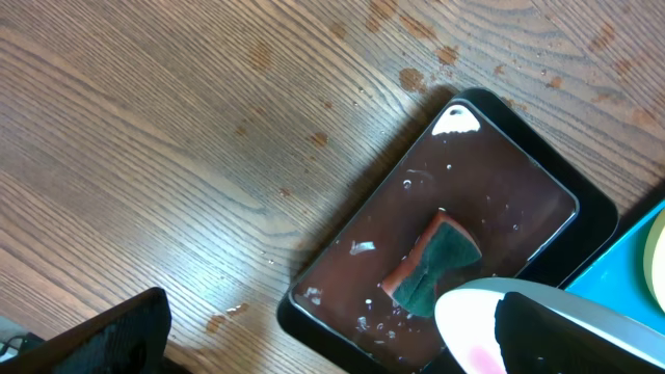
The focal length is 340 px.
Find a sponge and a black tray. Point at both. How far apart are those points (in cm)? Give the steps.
Sponge: pixel (447, 250), depth ≈ 30.6 cm
Black tray: pixel (587, 232), depth ≈ 30.4 cm
Offset in the image plane ≈ 12.9 cm
Depth offset = 30.6 - 30.4 = 0.2 cm
Distance = sqrt(offset in the image plane^2 + depth offset^2) = sqrt(12.9^2 + 0.2^2) = 12.9 cm
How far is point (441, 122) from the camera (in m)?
0.301
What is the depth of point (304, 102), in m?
0.300
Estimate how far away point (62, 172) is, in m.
0.312
